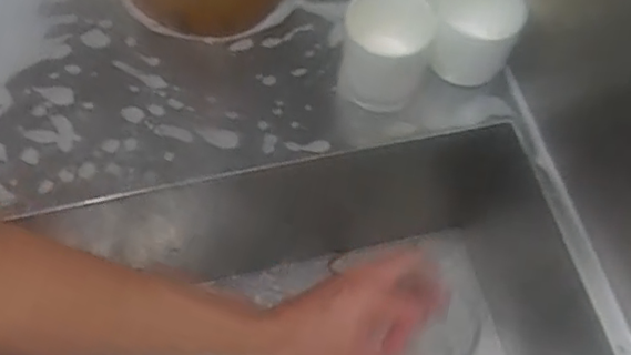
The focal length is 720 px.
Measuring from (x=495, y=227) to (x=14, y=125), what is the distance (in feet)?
1.40

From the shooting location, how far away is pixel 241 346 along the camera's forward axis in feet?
1.59

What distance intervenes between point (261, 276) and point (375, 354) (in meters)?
0.24

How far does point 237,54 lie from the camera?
1.961 feet

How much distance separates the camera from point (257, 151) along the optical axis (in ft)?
1.79

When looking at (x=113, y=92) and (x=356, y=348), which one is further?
(x=113, y=92)

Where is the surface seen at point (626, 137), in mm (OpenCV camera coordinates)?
(255, -33, 589)

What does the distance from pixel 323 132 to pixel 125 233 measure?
17.6 cm

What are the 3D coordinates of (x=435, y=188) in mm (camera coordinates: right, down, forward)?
(107, 9, 645)

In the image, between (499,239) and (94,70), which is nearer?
(94,70)

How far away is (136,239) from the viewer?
23.21 inches

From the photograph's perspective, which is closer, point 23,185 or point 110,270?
point 110,270

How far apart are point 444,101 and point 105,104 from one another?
0.27m

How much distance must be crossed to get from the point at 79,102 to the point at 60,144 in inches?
1.53

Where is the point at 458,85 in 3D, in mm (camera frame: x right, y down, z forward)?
(118, -76, 594)

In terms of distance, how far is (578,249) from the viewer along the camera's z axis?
52.3 cm

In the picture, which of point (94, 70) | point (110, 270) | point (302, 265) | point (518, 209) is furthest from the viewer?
point (302, 265)

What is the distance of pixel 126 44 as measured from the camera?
60.2 centimetres

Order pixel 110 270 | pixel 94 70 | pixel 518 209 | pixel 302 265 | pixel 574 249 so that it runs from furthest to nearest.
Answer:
pixel 302 265 → pixel 518 209 → pixel 94 70 → pixel 574 249 → pixel 110 270

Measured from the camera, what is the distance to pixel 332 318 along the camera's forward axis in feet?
1.63

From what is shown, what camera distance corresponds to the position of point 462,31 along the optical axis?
54.8 centimetres

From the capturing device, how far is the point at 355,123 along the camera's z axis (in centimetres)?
56.4

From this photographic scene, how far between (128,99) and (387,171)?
0.745ft
